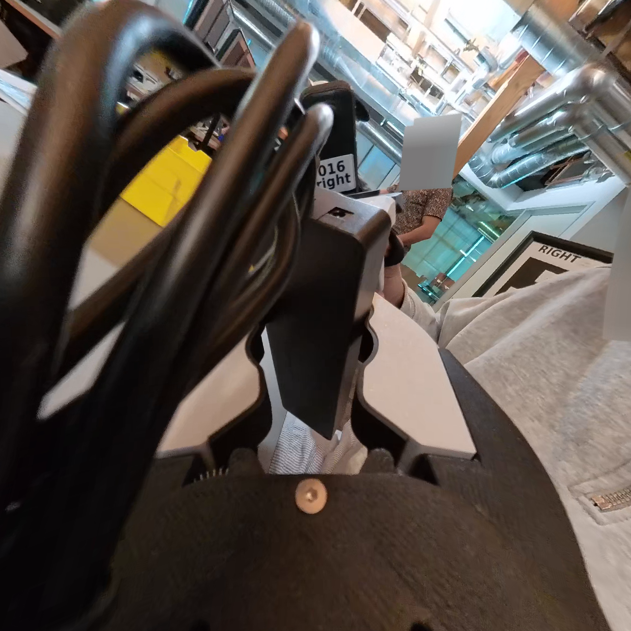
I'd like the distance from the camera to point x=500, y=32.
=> Depth: 76.6 inches.
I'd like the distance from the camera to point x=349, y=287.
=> Depth: 3.4 inches.
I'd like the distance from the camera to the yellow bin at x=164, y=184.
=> Depth: 14.3 inches.
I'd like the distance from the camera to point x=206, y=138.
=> Depth: 50.9 inches.
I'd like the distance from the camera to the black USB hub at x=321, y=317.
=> Depth: 4.0 inches.
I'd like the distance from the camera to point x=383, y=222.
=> Depth: 3.3 inches.
